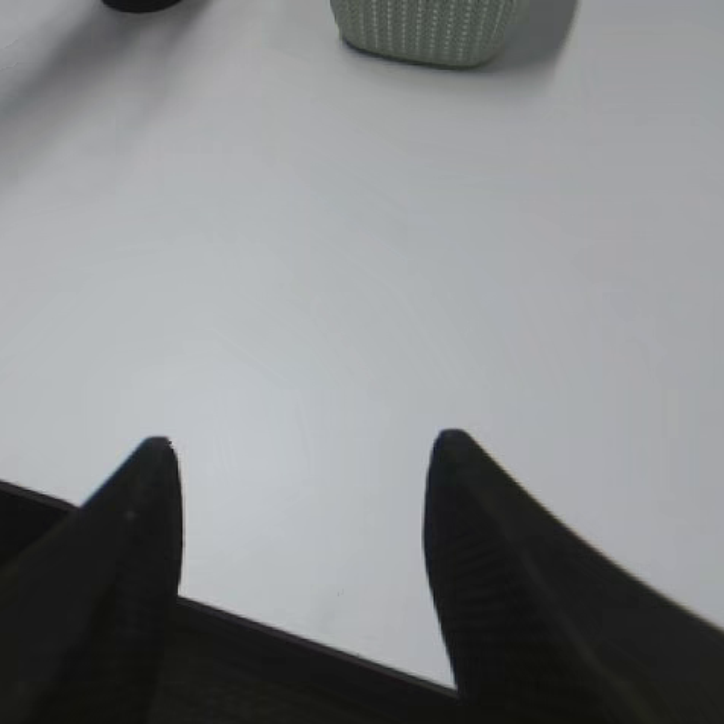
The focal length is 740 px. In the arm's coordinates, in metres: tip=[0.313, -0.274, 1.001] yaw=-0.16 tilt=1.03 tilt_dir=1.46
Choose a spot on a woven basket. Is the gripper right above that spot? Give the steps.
Woven basket: pixel (460, 34)
Spot straight below the gripper: (339, 706)
Error right in the image ~ 0.095 m
Error up in the image ~ 0.393 m
Image right, in the arm's axes = (cos(yaw), sin(yaw)) = (cos(-0.16), sin(-0.16)) = (0.987, -0.159)
Image up, in the arm's axes = (-sin(yaw), cos(yaw)) = (0.159, 0.987)
Move = error right * image right + error up * image up = 0.095 * (0.987, -0.159) + 0.393 * (0.159, 0.987) = (0.156, 0.373) m
Target = tip + move = (0.313, -0.274) + (0.156, 0.373) = (0.469, 0.099) m
Distance to move = sqrt(0.156**2 + 0.373**2) = 0.404 m
Lined up (within 0.02 m)? 0.404 >= 0.02, so no
